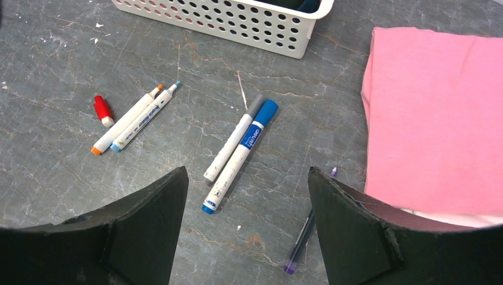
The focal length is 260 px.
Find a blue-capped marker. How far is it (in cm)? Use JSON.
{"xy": [264, 116], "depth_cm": 29.1}
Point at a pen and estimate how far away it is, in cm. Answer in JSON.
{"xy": [213, 169], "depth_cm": 27.9}
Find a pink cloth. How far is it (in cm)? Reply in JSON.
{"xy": [432, 87], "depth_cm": 27.2}
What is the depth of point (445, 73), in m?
0.276
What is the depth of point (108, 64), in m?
0.333
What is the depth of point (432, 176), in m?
0.250
